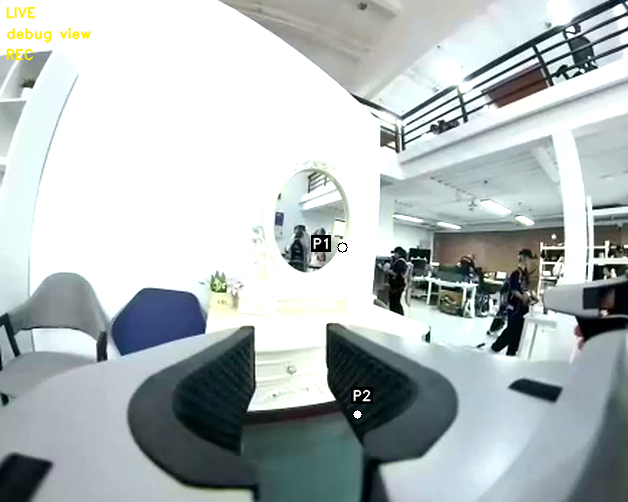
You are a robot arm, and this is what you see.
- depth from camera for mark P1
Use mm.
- 1272 mm
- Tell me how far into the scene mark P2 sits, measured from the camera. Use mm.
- 91 mm
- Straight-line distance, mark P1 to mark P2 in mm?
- 1193 mm
